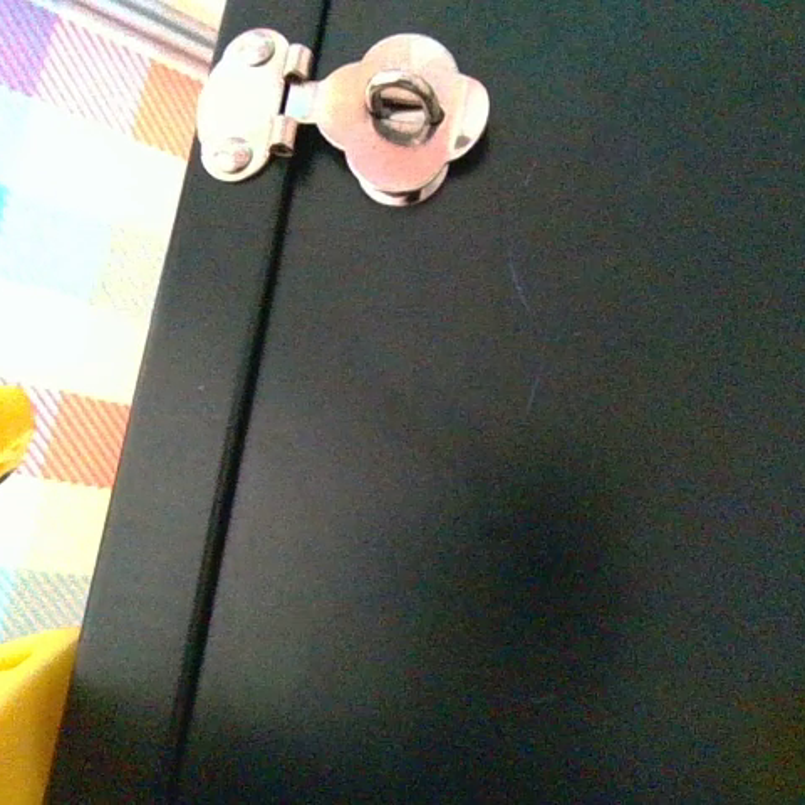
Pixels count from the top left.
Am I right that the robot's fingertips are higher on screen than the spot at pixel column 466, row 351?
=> No.
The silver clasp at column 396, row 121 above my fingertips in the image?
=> Yes.
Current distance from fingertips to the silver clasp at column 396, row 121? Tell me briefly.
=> Measured from the fingertips, the silver clasp at column 396, row 121 is 3 inches away.
